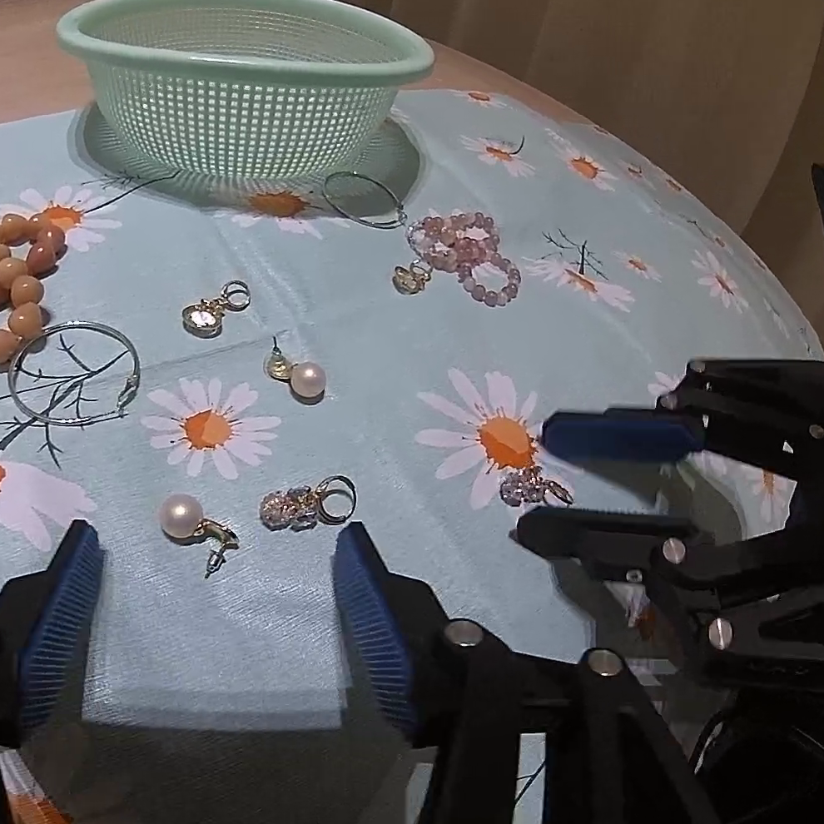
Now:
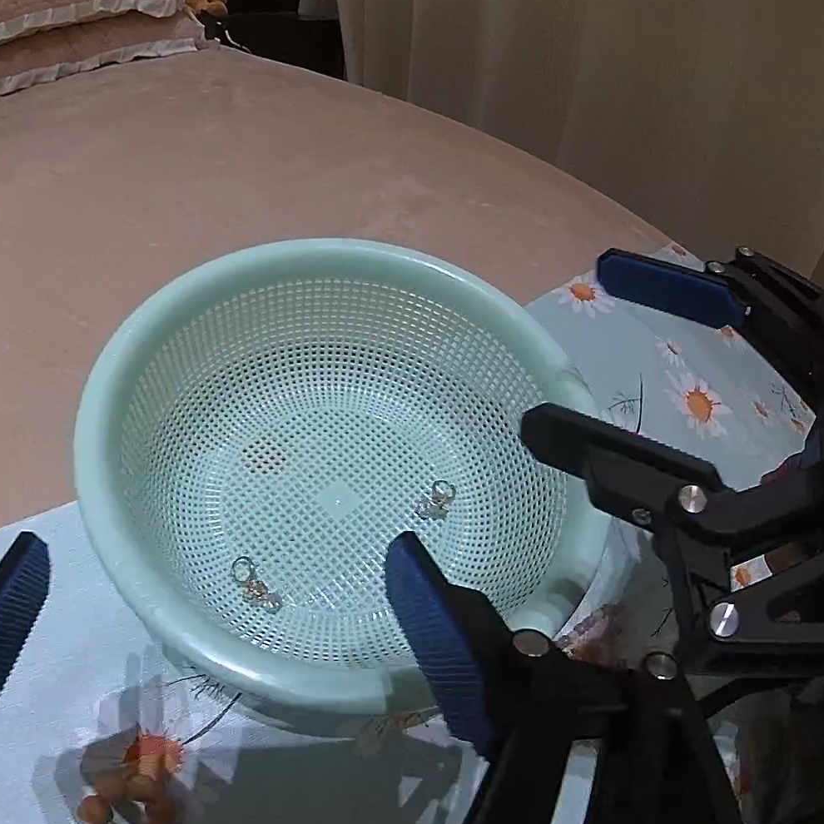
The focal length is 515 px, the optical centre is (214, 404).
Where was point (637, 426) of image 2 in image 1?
[513, 152]
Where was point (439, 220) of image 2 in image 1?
hidden
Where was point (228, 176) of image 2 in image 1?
hidden
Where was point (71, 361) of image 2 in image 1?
[54, 76]
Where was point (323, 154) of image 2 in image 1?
hidden
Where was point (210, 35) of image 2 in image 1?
out of view
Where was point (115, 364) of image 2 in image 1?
[92, 6]
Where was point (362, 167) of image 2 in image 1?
hidden
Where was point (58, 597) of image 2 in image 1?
[14, 150]
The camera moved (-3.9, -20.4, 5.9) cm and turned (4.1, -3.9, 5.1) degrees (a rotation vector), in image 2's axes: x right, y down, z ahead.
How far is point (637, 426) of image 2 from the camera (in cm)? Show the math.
In image 1: (513, 152)
Lens distortion: too large to triangulate
Estimated depth: about 24.5 cm
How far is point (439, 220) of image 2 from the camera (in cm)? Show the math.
In image 1: hidden, so can't triangulate
Estimated depth: about 40.9 cm
